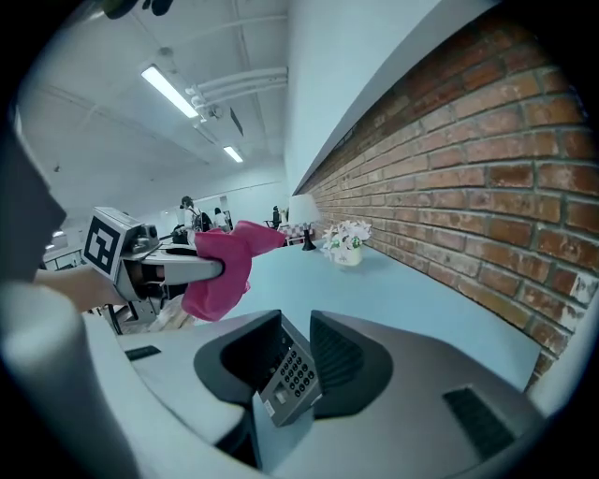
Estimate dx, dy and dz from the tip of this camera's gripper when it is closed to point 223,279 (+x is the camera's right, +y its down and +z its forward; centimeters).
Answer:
(-9.8, 0.4, 7.1)

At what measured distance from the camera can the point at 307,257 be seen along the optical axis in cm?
78.2

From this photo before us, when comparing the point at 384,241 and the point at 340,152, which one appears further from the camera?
the point at 340,152

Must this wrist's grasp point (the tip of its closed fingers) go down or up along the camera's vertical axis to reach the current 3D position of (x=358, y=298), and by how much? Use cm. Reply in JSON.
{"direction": "down", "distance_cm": 12.7}

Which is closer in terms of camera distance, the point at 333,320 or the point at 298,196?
the point at 333,320

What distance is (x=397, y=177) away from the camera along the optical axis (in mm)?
447

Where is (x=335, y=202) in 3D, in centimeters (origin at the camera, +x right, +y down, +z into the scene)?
(31.0, -30.6, 114.5)

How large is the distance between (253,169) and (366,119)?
4.457 metres

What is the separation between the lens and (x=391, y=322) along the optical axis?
0.881 feet

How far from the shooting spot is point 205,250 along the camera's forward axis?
17.0cm

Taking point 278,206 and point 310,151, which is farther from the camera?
point 278,206

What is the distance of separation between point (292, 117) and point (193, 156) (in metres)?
3.509

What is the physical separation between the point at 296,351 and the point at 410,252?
527mm

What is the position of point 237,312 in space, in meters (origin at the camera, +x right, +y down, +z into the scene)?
(-0.201, 0.243, 0.407)

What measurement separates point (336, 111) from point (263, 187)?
4.242 metres

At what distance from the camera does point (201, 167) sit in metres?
3.861

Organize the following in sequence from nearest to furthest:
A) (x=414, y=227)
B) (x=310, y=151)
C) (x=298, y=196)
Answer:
1. (x=414, y=227)
2. (x=298, y=196)
3. (x=310, y=151)

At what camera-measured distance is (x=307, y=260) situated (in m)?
0.742

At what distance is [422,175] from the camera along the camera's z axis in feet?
1.101

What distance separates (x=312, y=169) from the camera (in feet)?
4.533

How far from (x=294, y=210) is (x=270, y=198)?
155.38 inches

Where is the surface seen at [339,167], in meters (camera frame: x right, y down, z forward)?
(0.291, -0.510, 0.928)

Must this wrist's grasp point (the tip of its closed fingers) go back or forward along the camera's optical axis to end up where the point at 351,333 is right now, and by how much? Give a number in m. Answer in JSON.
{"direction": "back", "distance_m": 0.039}

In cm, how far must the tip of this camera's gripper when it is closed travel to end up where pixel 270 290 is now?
45.0

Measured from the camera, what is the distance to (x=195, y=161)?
3428 millimetres

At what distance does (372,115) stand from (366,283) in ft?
2.280

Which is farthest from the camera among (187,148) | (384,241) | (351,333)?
(187,148)
